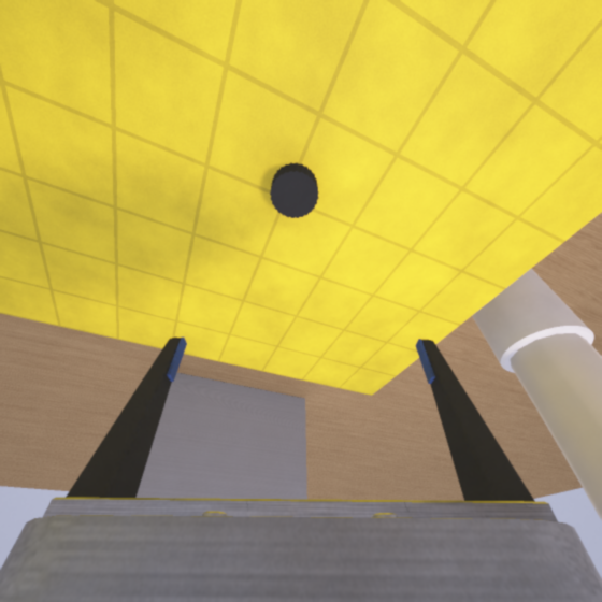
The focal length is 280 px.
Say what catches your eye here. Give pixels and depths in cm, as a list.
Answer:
- cap [294,190]: 19.1 cm

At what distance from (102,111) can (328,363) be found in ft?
1.033

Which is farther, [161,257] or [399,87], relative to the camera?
[161,257]

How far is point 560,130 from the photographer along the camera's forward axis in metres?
0.181

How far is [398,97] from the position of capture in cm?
16.8

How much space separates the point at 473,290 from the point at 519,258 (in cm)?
4.5

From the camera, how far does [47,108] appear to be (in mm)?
170

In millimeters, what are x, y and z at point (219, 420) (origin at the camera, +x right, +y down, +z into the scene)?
(-409, 605, 1431)

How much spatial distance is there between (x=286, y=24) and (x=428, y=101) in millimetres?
90

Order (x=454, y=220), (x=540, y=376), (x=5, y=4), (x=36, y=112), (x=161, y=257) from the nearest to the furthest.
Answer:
1. (x=5, y=4)
2. (x=36, y=112)
3. (x=454, y=220)
4. (x=161, y=257)
5. (x=540, y=376)

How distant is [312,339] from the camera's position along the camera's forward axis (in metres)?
0.328

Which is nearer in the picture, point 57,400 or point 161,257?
point 161,257

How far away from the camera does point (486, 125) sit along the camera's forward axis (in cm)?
17.8

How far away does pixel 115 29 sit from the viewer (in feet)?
0.482

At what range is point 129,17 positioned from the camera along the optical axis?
0.144 m

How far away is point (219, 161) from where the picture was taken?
192 millimetres

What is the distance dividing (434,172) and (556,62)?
0.076 m

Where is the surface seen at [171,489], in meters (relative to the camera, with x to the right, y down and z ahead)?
(-0.535, 0.779, 1.172)
